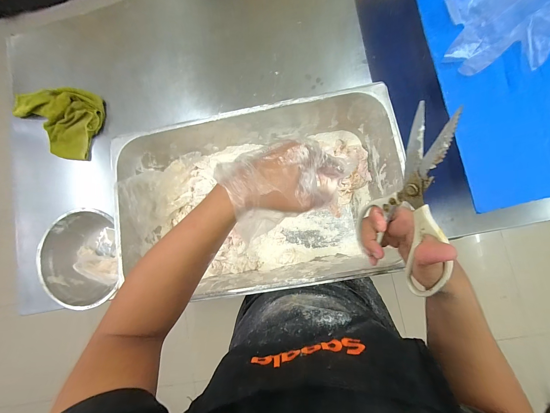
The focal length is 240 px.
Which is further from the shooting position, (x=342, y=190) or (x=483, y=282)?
(x=483, y=282)

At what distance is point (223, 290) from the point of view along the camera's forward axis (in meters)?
0.395

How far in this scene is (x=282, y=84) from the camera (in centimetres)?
58.1

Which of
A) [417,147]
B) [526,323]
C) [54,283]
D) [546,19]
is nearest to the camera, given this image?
[417,147]

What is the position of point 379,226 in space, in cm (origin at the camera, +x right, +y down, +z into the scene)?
(12.2, 2.3, 27.8)

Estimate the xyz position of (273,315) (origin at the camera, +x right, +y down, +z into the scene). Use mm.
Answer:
(-2, 158, 346)

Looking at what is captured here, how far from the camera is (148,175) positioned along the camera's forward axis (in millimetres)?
492

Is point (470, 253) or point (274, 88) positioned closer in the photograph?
point (274, 88)

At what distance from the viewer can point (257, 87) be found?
592 mm

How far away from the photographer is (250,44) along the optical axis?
0.595m

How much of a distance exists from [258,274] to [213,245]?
0.738ft

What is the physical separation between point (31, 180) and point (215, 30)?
0.630 meters

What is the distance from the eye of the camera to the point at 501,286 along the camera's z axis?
1.237m

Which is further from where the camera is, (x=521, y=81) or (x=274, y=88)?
(x=274, y=88)

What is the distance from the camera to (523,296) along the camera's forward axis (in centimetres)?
126.5

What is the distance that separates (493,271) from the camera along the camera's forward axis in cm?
123.8

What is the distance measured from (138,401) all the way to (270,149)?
0.264 m

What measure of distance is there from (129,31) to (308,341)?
0.861 metres

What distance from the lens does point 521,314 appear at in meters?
1.221

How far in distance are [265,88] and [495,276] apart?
4.895 ft

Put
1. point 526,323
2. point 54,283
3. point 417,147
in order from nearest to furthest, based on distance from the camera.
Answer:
point 417,147 → point 54,283 → point 526,323

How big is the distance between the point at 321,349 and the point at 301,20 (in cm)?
70.4

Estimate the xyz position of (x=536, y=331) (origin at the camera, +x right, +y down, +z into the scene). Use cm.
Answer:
(132.9, 63.8, 121.4)
